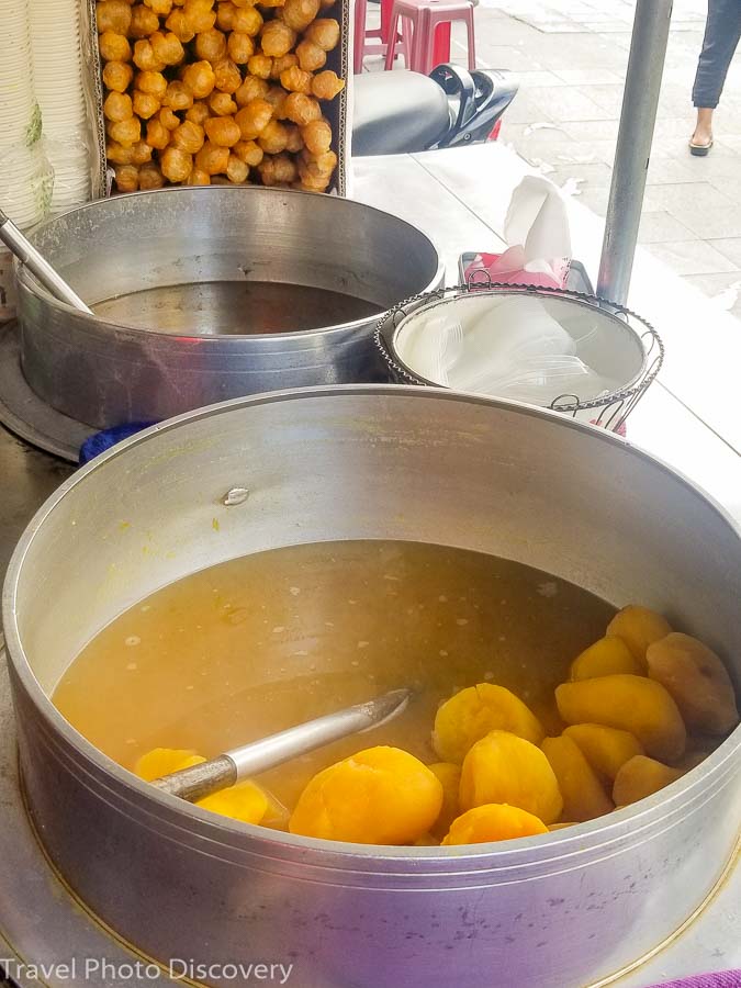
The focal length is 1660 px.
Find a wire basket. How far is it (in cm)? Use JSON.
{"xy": [564, 403], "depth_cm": 135.1}
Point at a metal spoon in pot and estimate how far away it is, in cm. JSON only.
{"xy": [281, 747], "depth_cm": 107.2}
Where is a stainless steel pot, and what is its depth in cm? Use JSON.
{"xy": [213, 298], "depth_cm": 173.4}
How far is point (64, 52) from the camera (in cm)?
163.0
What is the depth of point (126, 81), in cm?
168.6
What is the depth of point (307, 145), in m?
1.75
